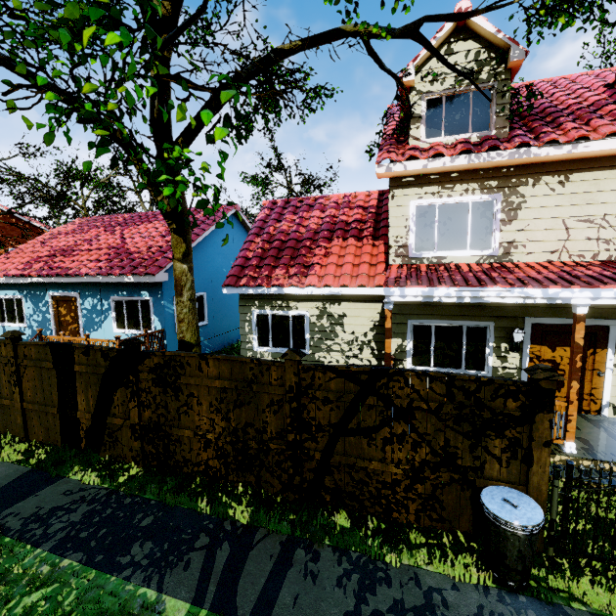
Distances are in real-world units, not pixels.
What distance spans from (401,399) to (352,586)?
2.38 meters

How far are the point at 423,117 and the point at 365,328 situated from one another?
5.64 m

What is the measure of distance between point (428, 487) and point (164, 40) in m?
7.88

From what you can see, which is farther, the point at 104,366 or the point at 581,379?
the point at 581,379

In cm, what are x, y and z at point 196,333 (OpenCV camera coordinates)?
(-266, 62, 747)

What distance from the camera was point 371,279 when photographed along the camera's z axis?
8.94 meters

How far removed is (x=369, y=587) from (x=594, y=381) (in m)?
6.83

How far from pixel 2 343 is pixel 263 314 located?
6.45m

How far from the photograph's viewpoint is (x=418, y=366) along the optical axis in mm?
8311

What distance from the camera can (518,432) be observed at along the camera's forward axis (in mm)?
4141

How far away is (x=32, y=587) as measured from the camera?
4.04 metres

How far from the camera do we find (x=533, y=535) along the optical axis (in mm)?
3659

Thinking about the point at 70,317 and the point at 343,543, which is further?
the point at 70,317

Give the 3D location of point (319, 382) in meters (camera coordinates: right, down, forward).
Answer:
(0.18, 1.17, 4.92)

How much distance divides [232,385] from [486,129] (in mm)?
7869

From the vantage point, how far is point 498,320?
297 inches

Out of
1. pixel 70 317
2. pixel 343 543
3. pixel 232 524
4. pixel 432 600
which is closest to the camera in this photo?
pixel 432 600

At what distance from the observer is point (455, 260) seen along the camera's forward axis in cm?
766

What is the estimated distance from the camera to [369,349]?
31.2 feet

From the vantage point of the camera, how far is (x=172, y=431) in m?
5.92

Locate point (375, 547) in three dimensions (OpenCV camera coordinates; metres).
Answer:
(0.95, 3.32, 4.37)

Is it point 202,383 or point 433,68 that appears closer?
point 202,383

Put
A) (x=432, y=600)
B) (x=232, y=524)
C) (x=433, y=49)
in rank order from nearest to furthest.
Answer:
(x=432, y=600), (x=232, y=524), (x=433, y=49)
